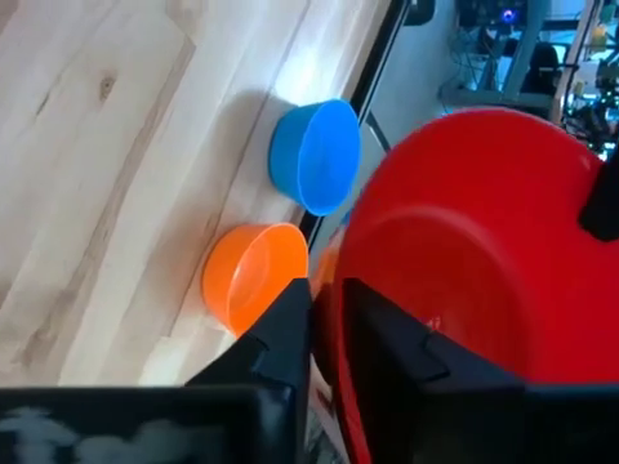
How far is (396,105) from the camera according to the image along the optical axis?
2.809 meters

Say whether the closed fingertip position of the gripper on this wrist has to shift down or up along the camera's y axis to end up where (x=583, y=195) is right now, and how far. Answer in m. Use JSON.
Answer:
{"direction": "up", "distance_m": 0.030}

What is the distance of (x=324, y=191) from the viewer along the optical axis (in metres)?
0.466

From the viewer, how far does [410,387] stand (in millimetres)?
66

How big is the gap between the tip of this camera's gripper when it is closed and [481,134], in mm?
62

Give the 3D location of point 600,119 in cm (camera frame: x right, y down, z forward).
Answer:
(213.9, -83.2, 313.3)

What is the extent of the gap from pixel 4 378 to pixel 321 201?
313 millimetres

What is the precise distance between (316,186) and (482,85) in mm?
3543

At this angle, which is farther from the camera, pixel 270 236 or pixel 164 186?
pixel 270 236

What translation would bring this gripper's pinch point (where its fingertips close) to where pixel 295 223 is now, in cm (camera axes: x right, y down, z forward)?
(-2.3, -2.8, 38.2)

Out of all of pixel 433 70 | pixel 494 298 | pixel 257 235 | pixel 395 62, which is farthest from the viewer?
pixel 433 70

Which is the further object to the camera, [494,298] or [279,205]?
[279,205]

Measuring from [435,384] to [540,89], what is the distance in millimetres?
3737

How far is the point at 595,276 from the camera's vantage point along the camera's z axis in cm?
14.0

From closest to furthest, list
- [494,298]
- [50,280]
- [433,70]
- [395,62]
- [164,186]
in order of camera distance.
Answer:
[494,298] < [50,280] < [164,186] < [395,62] < [433,70]

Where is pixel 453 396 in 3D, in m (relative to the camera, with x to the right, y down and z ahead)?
(0.019, 0.022, 0.056)

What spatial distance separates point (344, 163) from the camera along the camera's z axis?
1.567 ft

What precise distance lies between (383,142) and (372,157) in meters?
0.174

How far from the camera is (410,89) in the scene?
9.595 feet

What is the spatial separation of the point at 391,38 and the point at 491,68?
344.2cm

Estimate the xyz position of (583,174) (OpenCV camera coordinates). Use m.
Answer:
(0.084, -0.018, 0.130)

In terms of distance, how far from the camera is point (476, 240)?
14.0 centimetres

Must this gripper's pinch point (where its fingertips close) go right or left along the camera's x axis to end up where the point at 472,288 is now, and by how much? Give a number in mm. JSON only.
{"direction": "right", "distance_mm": 47}

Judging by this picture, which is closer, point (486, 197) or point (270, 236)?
point (486, 197)

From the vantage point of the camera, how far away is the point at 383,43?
0.542 m

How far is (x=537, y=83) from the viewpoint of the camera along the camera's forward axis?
3.233 m

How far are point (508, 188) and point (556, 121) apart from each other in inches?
138.58
